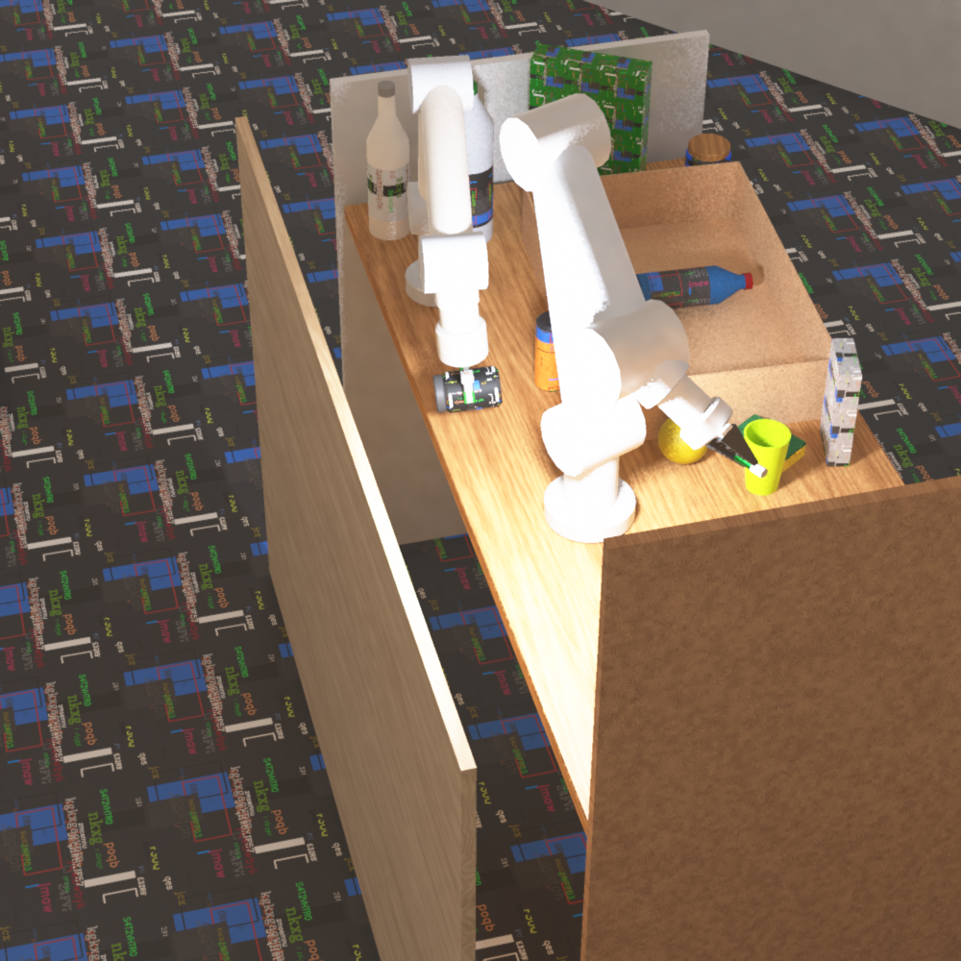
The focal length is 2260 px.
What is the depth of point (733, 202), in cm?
414.6
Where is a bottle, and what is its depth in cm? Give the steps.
Position in the image: (693, 285)
Endpoints: (693, 267), (697, 305)
Apparent span = √((697 − 693)² + (305 − 267)²) = 38 px
Physical span ≈ 6.6 cm
Distance = focal length × physical span / apparent span = 2260 × 6.6 / 38 = 392.5 cm
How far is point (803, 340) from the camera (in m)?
3.824
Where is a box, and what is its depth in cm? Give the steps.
Position in the image: (840, 402)
Endpoints: (832, 466), (849, 338)
Apparent span = √((849 − 832)² + (466 − 338)²) = 129 px
Physical span ≈ 20.8 cm
Distance = focal length × physical span / apparent span = 2260 × 20.8 / 129 = 364.4 cm
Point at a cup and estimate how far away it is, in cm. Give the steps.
Position in the image: (768, 453)
Endpoints: (767, 419), (767, 494)
Apparent span = 494 − 419 = 75 px
Physical span ≈ 11.8 cm
Distance = focal length × physical span / apparent span = 2260 × 11.8 / 75 = 355.6 cm
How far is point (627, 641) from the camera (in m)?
2.775
